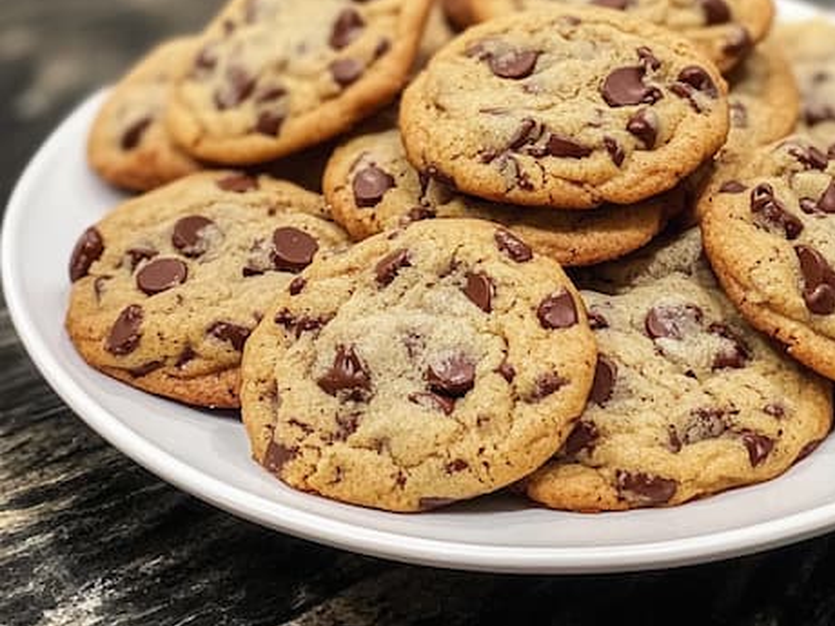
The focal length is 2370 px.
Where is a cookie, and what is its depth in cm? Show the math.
Position in the image: (418, 195)
Endpoints: (327, 176), (650, 238)
Apparent size = sqrt((650 - 327)^2 + (238 - 176)^2) = 329 px
Physical size: about 8.1 cm
Distance from the camera = focal length * physical size / apparent size = 2370 * 8.1 / 329 = 58.3 cm
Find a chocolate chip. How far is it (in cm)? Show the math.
Position in the image: (819, 282)
Endpoints: (806, 247), (830, 313)
Apparent size = sqrt((830 - 806)^2 + (313 - 247)^2) = 70 px
Physical size: about 1.6 cm
Distance from the camera = focal length * physical size / apparent size = 2370 * 1.6 / 70 = 54.2 cm
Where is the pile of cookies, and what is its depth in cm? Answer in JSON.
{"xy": [540, 216], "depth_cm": 57.2}
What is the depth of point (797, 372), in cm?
55.4
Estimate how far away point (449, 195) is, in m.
0.586
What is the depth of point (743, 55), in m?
0.629
